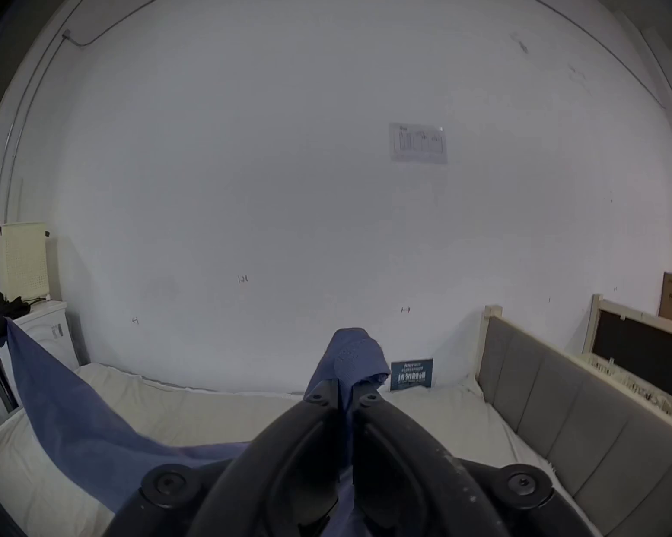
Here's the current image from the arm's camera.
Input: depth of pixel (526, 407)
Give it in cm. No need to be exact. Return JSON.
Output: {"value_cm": 48}
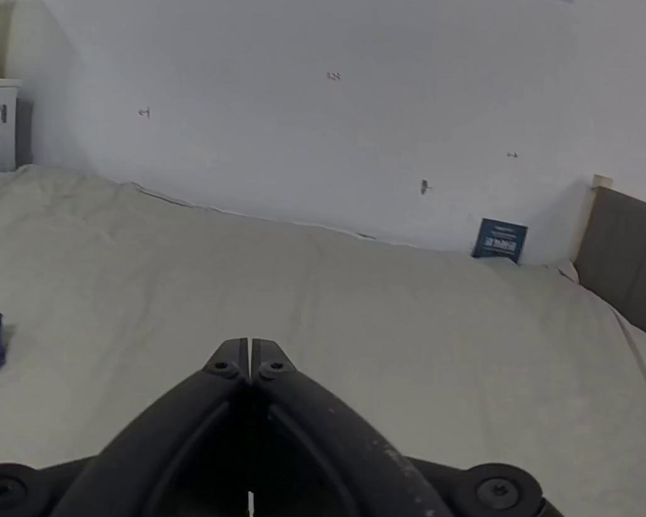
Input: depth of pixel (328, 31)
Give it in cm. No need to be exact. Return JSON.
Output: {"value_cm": 94}
